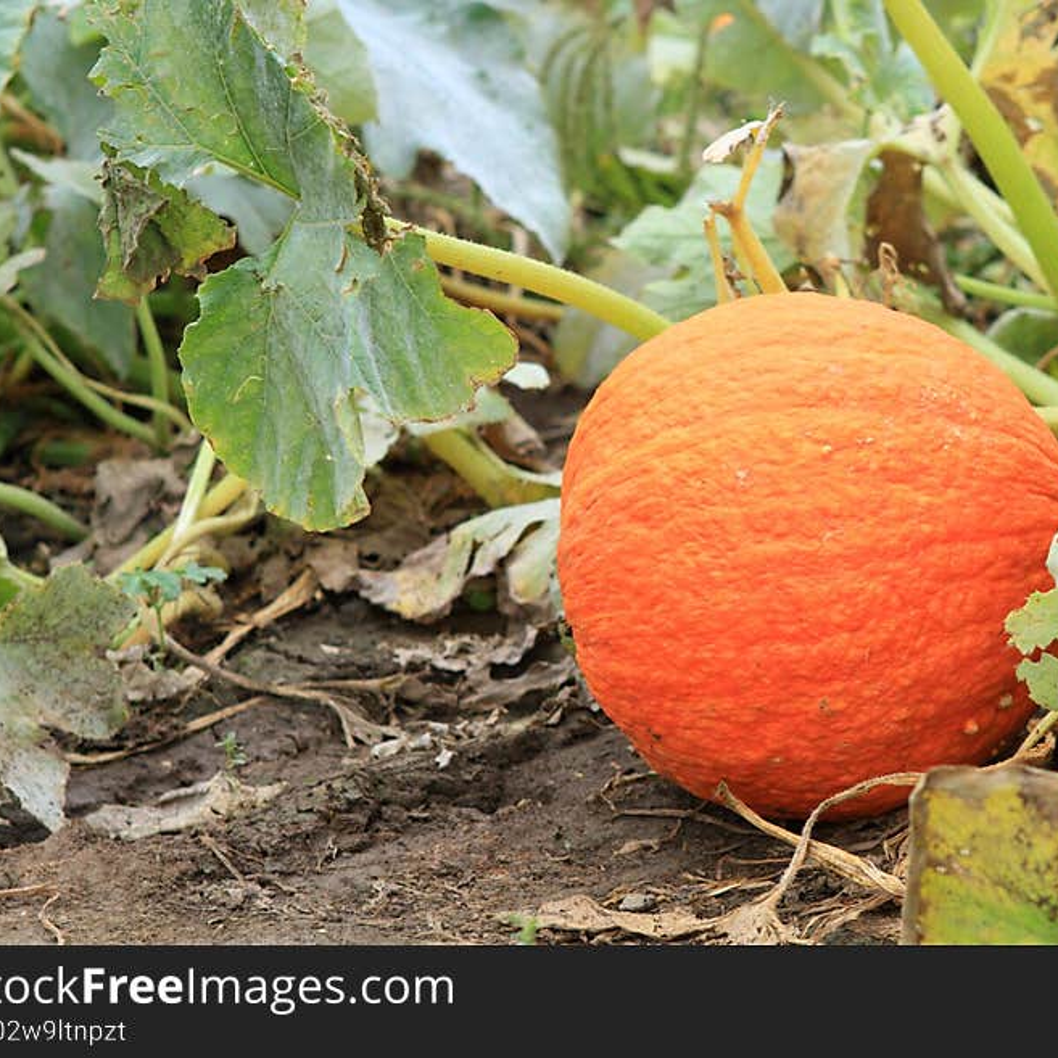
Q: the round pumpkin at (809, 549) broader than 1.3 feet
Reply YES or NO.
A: NO
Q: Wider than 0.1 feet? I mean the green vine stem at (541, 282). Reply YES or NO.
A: NO
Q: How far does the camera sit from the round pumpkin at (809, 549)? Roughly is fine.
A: roughly 4 feet
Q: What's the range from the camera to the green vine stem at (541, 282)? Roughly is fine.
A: roughly 5 feet
